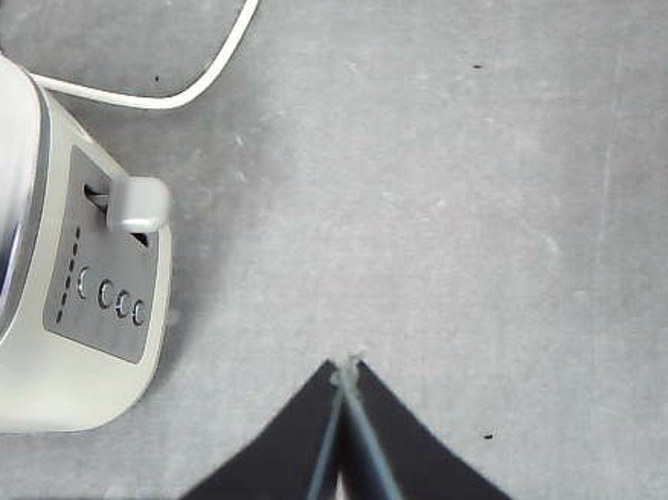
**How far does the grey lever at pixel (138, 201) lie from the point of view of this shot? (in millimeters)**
About 315 mm.

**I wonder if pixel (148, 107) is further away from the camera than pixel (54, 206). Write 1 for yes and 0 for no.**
1

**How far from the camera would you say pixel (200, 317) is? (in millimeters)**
About 435 mm.

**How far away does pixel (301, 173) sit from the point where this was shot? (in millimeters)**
About 457 mm.

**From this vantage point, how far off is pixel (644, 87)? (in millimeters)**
About 449 mm.

